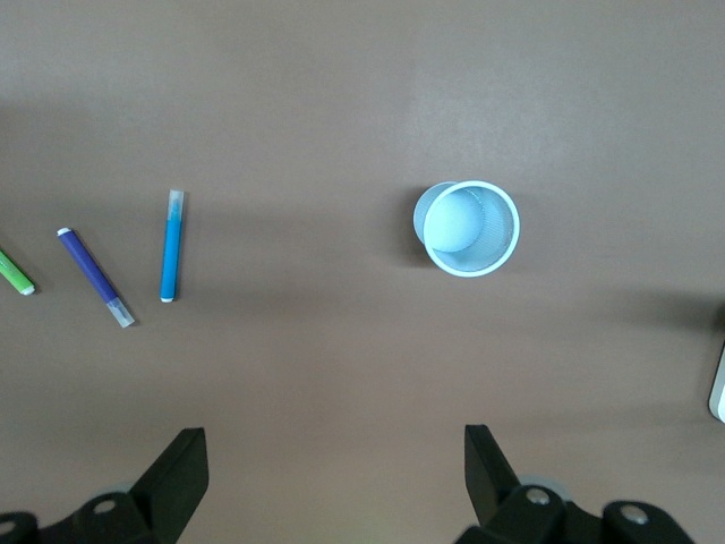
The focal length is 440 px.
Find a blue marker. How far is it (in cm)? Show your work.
Position in the image: (172, 244)
Endpoints: (166, 302), (177, 190)
Size in the image = √((177 − 166)² + (302 − 190)²) = 113 px
True size ≈ 13.1 cm
Distance from the camera = focal length × true size / size in the image = 440 × 13.1 / 113 = 51.0 cm
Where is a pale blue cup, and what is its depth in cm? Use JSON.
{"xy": [467, 223], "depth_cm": 49.3}
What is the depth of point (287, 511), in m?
0.593
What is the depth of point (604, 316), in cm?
52.4
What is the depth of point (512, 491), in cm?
11.1
